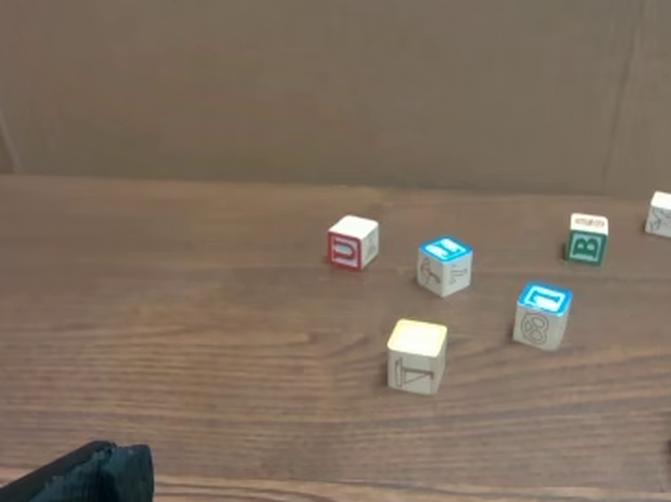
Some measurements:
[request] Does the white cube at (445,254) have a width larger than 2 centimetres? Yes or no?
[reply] Yes
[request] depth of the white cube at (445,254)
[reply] Somewhere near 43.8 centimetres.
